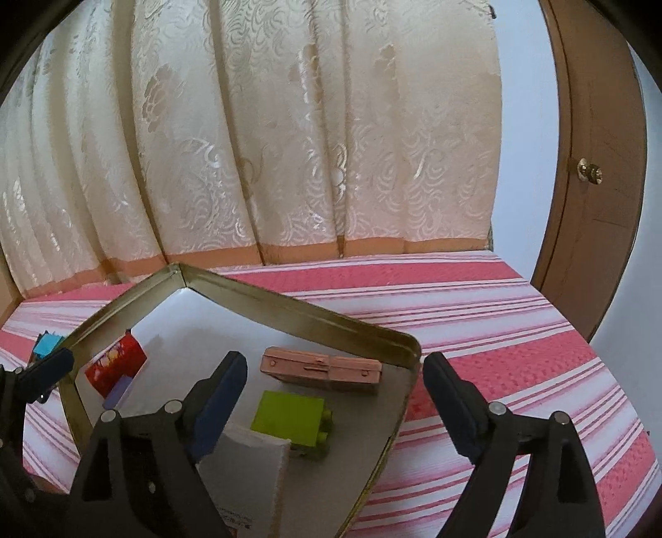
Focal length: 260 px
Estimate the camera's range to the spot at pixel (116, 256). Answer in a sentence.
Judging by eye, the spot at pixel (116, 256) is 317 mm from the camera.
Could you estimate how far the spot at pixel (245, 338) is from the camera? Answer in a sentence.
In this image, the depth of the spot at pixel (245, 338) is roughly 225 mm.
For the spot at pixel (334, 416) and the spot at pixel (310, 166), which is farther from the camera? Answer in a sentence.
Of the spot at pixel (334, 416) and the spot at pixel (310, 166), the one sitting further away is the spot at pixel (310, 166).
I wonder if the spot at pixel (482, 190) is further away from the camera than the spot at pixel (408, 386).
Yes.
